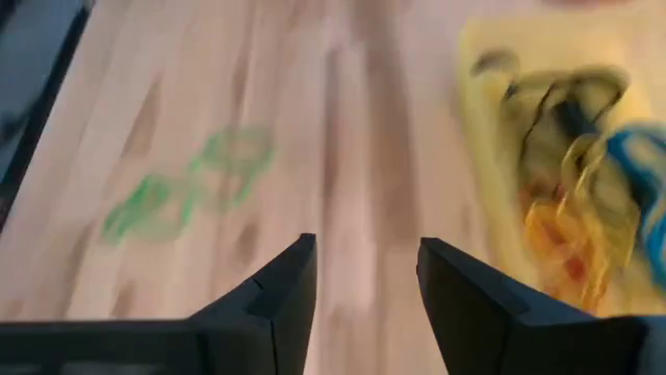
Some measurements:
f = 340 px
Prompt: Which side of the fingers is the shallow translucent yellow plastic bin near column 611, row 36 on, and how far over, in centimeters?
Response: right by 26.5cm

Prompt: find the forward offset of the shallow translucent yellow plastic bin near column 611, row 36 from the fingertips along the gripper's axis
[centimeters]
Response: 28.0cm

